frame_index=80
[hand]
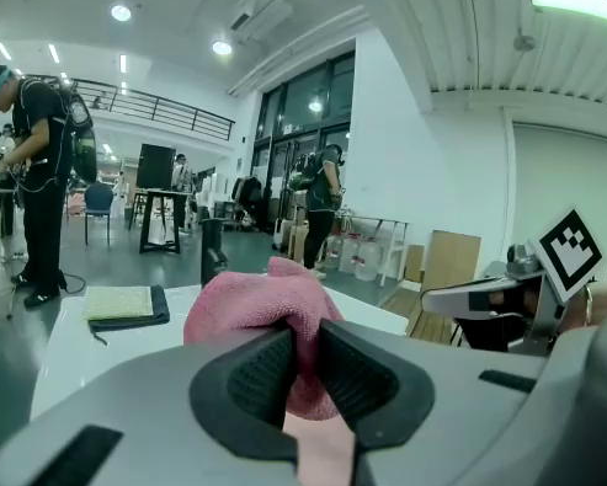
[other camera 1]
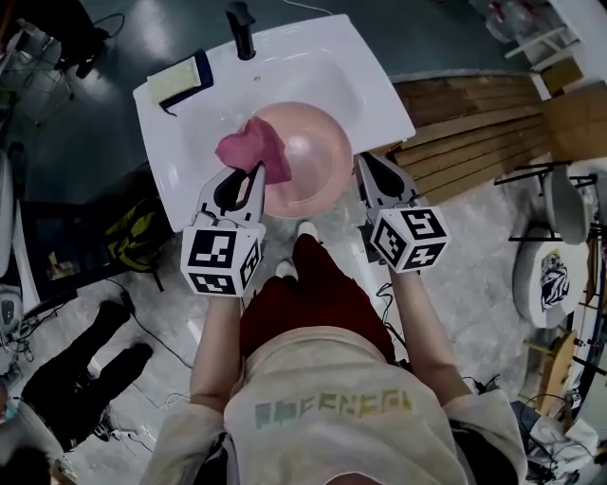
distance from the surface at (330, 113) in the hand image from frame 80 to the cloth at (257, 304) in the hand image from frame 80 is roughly 4.53 m
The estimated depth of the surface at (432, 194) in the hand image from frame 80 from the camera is 2.19 m.
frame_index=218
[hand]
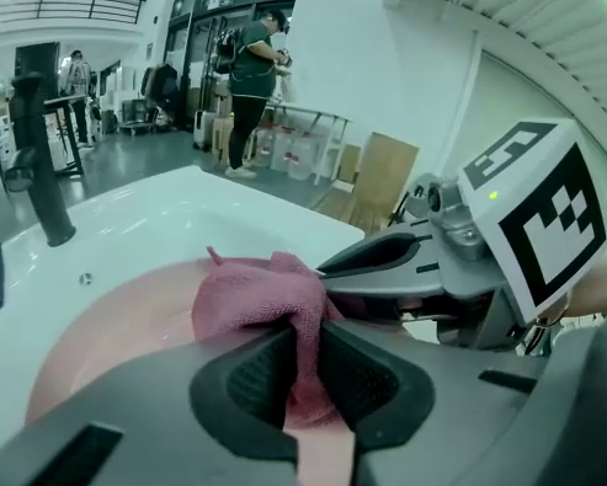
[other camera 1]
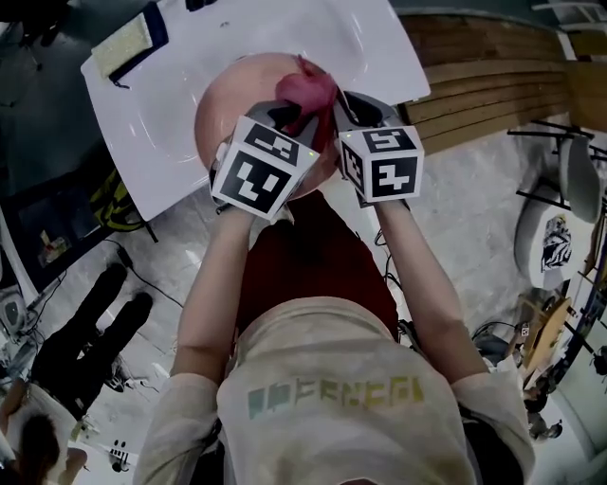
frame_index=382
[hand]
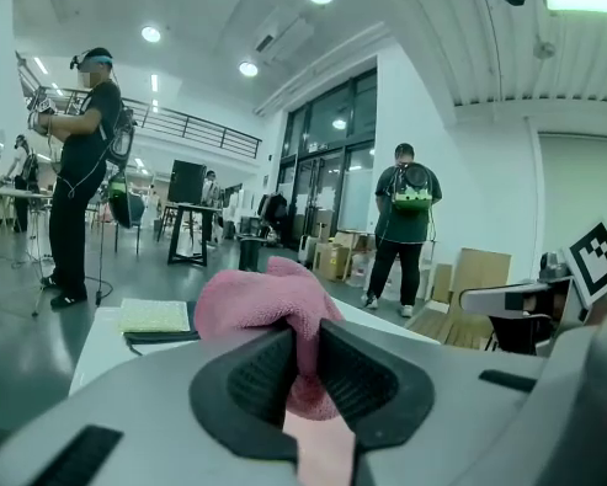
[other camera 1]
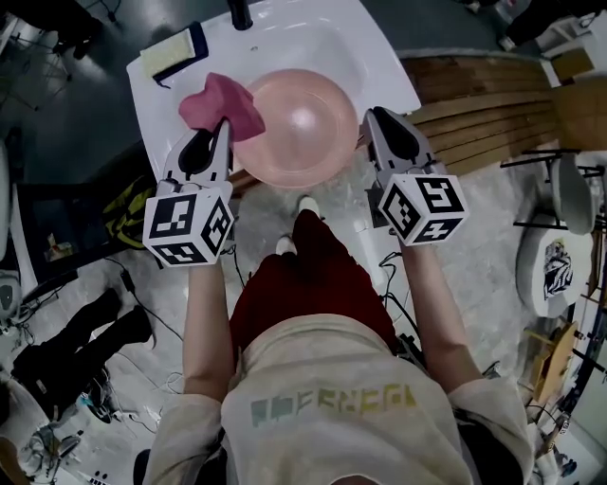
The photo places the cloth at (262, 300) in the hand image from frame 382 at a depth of 0.10 m.
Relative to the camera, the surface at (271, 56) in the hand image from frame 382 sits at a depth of 3.64 m.
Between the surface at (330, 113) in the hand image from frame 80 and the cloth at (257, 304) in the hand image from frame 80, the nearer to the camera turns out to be the cloth at (257, 304) in the hand image from frame 80.
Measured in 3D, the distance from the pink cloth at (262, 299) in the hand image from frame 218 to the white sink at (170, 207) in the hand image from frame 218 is 0.26 m.
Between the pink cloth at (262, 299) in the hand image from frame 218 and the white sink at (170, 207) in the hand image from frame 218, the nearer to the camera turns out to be the pink cloth.
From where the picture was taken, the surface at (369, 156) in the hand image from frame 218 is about 2.20 m away.
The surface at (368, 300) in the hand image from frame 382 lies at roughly 1.76 m from the camera.
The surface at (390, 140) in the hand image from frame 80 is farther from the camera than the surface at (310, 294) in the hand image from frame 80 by 2.37 m.
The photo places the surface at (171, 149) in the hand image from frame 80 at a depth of 1.66 m.
